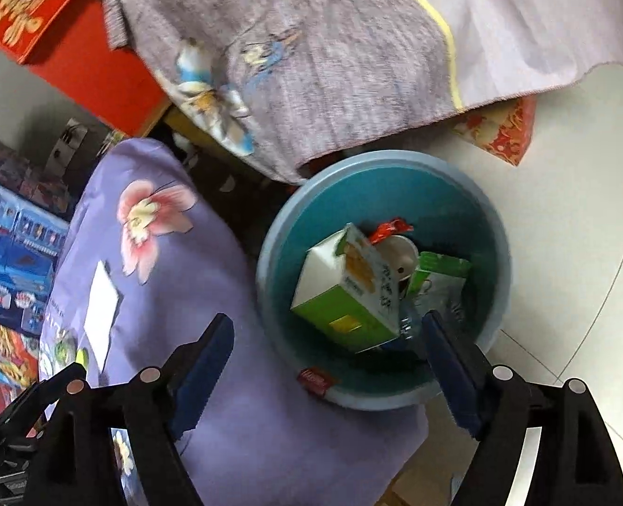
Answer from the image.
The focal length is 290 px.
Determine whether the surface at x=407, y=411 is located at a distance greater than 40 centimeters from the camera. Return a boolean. False
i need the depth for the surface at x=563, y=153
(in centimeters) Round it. 50 centimeters.
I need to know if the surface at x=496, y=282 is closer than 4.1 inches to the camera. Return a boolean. False
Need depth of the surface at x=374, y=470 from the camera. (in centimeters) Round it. 16 centimeters.
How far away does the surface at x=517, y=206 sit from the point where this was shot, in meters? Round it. 0.55 meters.
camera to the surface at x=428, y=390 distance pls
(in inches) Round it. 7 inches.
